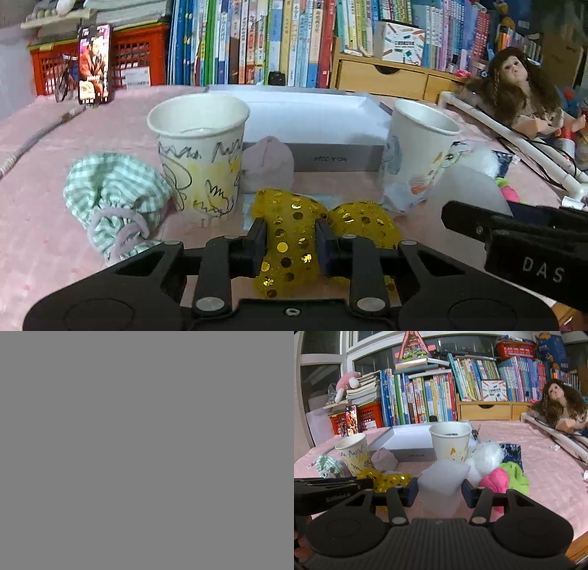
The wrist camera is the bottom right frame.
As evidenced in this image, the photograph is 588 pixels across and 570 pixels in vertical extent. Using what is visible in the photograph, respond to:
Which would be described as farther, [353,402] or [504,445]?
[353,402]

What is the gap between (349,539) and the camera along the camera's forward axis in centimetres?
3.7

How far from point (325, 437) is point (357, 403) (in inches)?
11.95

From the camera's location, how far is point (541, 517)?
0.05 meters

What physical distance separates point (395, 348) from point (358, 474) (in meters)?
0.84

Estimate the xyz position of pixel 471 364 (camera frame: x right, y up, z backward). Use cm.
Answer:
(14.8, 39.1, -54.9)

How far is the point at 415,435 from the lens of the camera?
47.7 cm

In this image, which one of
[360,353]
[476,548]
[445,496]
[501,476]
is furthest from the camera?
[360,353]

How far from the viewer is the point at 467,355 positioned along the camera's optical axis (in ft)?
1.72

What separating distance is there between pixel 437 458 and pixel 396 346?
33.47 inches

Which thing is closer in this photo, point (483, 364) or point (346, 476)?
point (346, 476)

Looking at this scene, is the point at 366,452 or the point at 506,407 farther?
the point at 506,407

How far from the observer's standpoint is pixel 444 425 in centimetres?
26.4

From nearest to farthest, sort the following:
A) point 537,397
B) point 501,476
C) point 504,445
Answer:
point 501,476, point 504,445, point 537,397

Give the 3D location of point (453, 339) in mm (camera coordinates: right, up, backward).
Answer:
(82, 665, -644)

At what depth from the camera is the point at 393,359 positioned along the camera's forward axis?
0.76 meters

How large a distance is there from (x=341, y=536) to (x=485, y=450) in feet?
0.66

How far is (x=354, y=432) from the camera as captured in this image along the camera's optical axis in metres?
0.57

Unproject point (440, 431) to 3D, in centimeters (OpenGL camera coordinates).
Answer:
(0.3, 3.1, -26.1)

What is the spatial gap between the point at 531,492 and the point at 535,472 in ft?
0.21

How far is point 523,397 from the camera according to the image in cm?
53.5

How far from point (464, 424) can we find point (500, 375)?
48.5 centimetres

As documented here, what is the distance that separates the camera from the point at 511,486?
0.504ft
